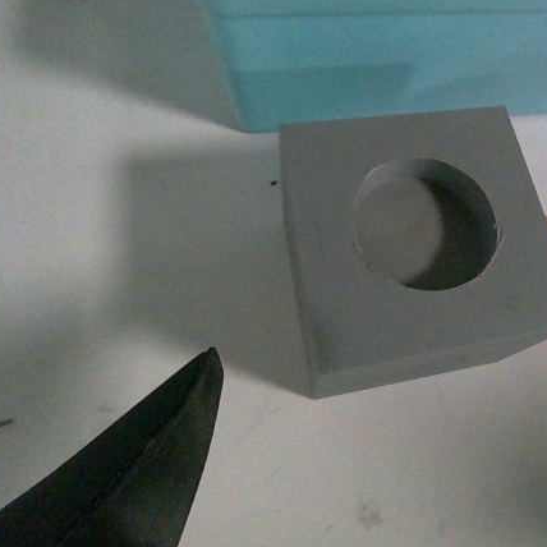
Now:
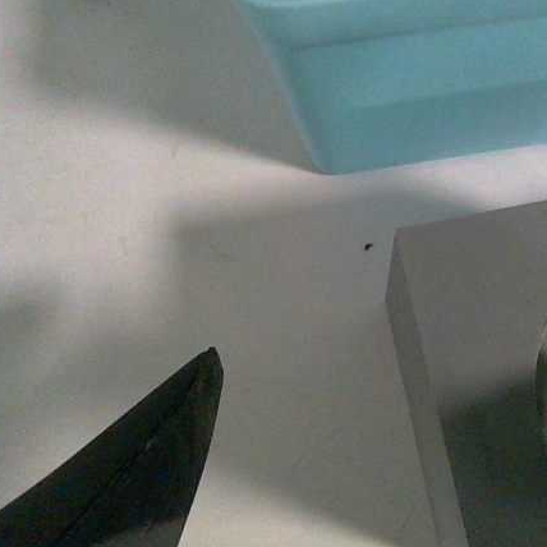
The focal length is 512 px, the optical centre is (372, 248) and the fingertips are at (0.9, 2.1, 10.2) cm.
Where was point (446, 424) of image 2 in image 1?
[300, 231]
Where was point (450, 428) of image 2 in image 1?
[302, 232]
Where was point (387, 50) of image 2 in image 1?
[284, 27]
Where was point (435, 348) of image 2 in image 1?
[296, 189]
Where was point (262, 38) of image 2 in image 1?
[204, 12]
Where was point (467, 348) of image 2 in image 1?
[315, 189]
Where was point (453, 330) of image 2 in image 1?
[308, 180]
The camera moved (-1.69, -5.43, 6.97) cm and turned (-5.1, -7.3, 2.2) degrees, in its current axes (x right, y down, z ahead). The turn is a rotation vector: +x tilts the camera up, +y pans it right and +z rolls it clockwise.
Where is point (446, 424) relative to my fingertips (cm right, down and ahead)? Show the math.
Match in image 1: (300, 231)
Lens distortion: small
Corrected for the turn = (300, 231) rotated by (5.1, 7.3, -2.2) degrees = (364, 187)
Disparity in y = 187 - 424 = -237 px
Pixels from centre = 187 - 248 = -61 px
Depth = (focal length * move down - pixels from centre * move ahead) / disparity = (512 * (-5.43) - (-61) * 6.97) / (-237) = (-2780.16 - (-425.17)) / (-237) = -2354.99 / (-237) = 9.9 cm
Right of the camera = (x - centre x) * depth / focal length = (446 - 372) * 9.9 / 512 = 1.4 cm
Down from the camera = (y - centre y) * depth / focal length = (424 - 248) * 9.9 / 512 = 3.4 cm
From the fingertips = (right, down, depth) - fingertips = (1.4, 3.4, 9.9) - (0.9, 2.1, 10.2) = (0.5, 1.3, -0.3) cm
Between the fingers? maybe
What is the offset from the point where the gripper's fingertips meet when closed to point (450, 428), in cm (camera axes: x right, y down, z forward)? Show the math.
Match in image 1: (302, 232)
Lens distortion: small
Corrected for the turn = (302, 232) rotated by (5.1, 7.3, -2.2) degrees = (366, 188)
Disparity in y = 188 - 428 = -240 px
Pixels from centre = 188 - 248 = -60 px
Depth = (focal length * move down - pixels from centre * move ahead) / disparity = (512 * (-5.43) - (-60) * 6.97) / (-240) = (-2780.16 - (-418.2)) / (-240) = -2361.96 / (-240) = 9.8 cm
Right of the camera = (x - centre x) * depth / focal length = (450 - 372) * 9.8 / 512 = 1.5 cm
Down from the camera = (y - centre y) * depth / focal length = (428 - 248) * 9.8 / 512 = 3.4 cm
From the fingertips = (right, down, depth) - fingertips = (1.5, 3.4, 9.8) - (0.9, 2.1, 10.2) = (0.6, 1.3, -0.4) cm
Between the fingers? yes
